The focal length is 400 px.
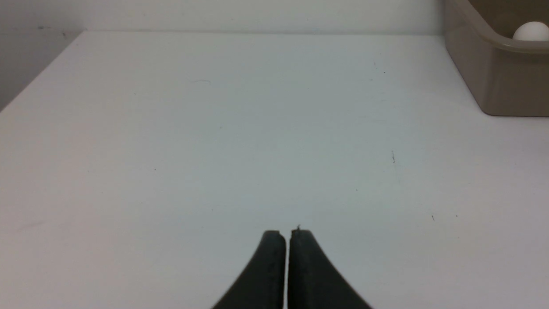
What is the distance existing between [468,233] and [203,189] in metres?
0.204

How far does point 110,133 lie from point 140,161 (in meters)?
0.056

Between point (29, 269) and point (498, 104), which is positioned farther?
point (498, 104)

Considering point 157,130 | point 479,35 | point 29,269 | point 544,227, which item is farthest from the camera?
point 157,130

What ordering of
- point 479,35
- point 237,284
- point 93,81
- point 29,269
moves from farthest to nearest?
1. point 93,81
2. point 479,35
3. point 29,269
4. point 237,284

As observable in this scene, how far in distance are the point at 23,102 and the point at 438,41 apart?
50.3cm

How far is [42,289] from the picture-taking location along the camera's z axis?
10.07 inches

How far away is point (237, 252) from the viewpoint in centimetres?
27.8

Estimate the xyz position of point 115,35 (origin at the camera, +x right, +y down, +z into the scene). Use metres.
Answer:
(-0.215, -0.162, 0.549)

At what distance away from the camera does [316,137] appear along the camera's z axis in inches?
14.86

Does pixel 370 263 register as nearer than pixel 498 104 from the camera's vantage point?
Yes

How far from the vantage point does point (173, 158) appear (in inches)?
13.92

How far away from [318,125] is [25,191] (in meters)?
0.258

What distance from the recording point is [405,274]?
0.265 meters

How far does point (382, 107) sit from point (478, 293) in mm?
213

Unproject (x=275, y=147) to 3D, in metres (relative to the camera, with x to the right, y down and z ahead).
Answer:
(0.001, -0.007, 0.366)

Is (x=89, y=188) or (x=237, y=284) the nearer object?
(x=237, y=284)

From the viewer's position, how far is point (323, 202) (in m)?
0.314

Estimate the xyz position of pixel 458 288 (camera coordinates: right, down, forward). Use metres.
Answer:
(0.119, 0.087, 0.257)

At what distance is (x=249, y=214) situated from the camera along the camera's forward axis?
304 millimetres

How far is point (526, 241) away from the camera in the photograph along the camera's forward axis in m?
0.286

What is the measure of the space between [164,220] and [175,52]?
279 millimetres

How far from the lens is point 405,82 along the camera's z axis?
45.5cm
